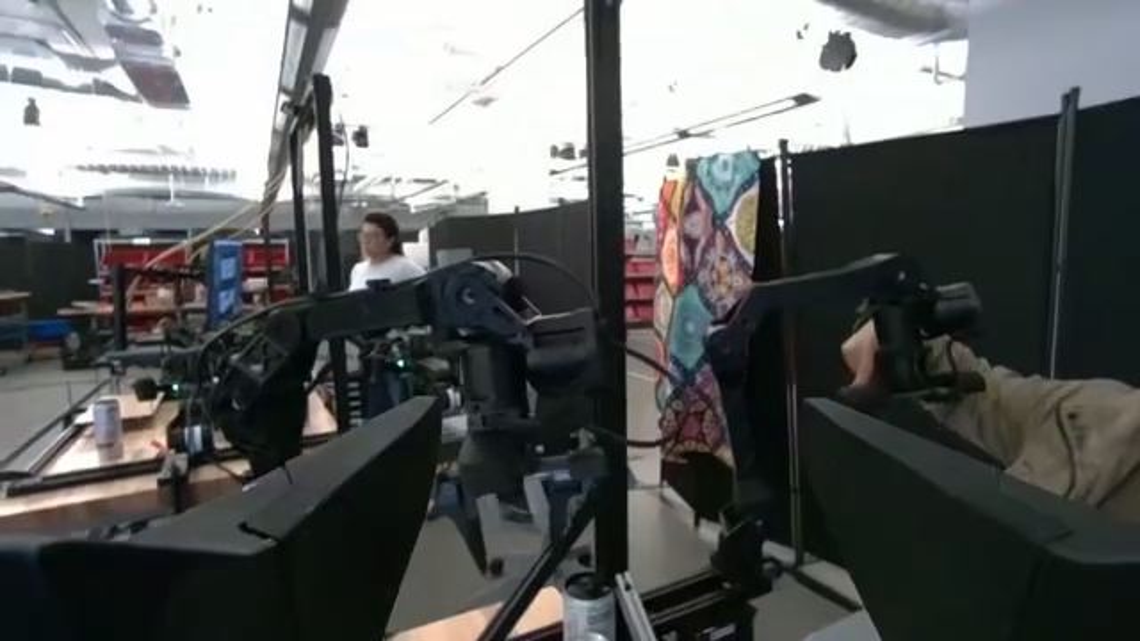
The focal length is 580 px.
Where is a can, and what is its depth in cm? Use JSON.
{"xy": [588, 595], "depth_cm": 63.0}
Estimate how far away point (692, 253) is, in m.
2.719
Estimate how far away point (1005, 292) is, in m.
1.746
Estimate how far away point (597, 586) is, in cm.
64.5
